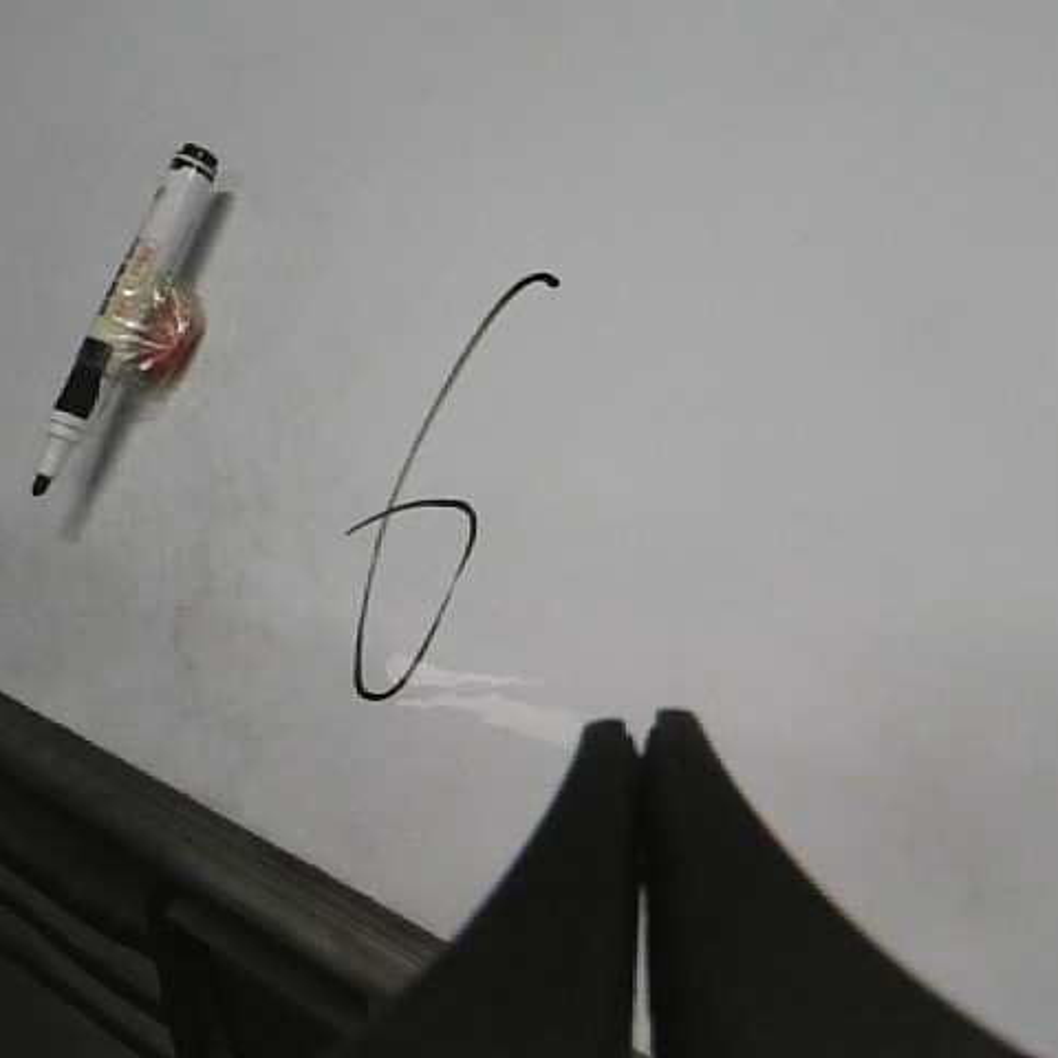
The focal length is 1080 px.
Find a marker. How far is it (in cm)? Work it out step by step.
Pixel: (159, 247)
Edges: (38, 494), (207, 150)
Span in the image = √((207 - 38)² + (494 - 150)²) = 383 px
Actual span ≈ 14.4 cm
Distance from the camera = focal length × actual span / span in the image = 1080 × 14.4 / 383 = 40.6 cm
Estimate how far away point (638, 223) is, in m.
0.326
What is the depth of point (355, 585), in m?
0.336
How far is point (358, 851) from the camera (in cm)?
30.5
